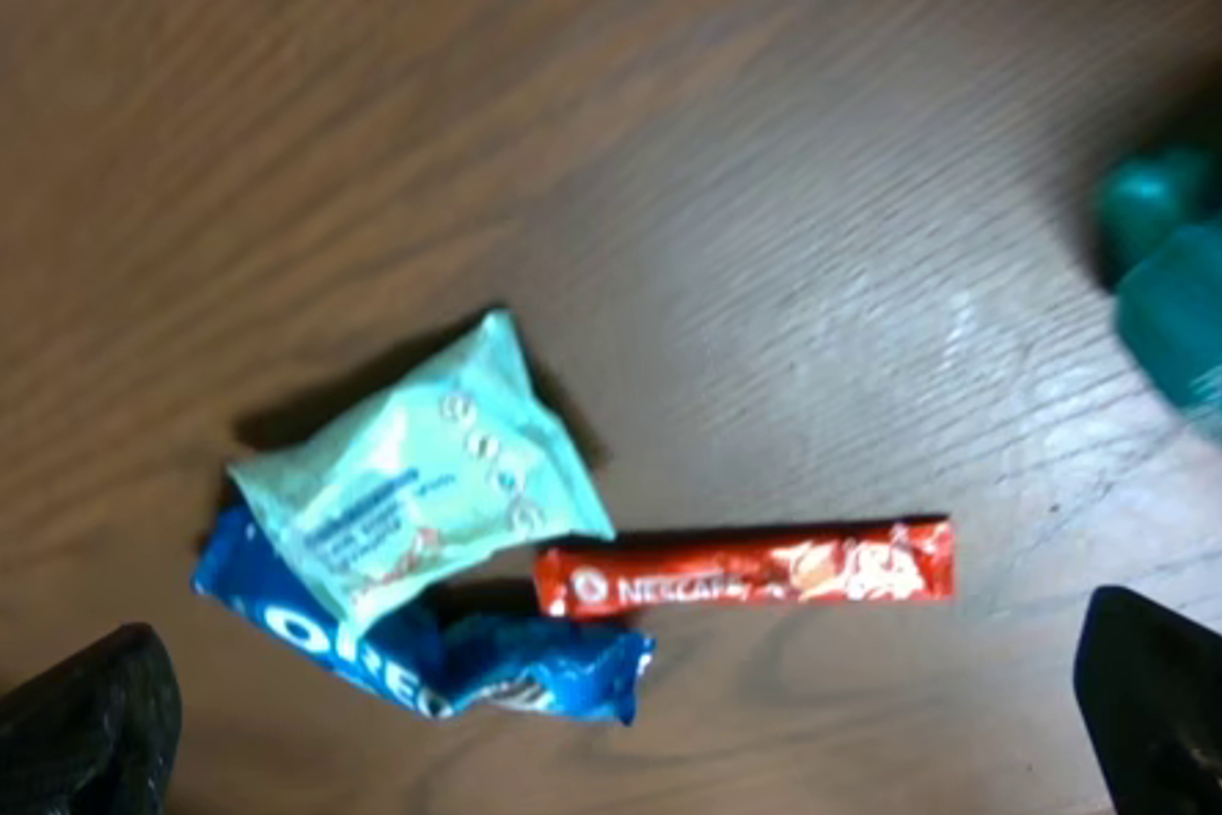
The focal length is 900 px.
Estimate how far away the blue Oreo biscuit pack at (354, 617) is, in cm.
37.0
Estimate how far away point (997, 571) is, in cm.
32.9
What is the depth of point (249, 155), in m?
0.28
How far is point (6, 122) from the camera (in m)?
0.28
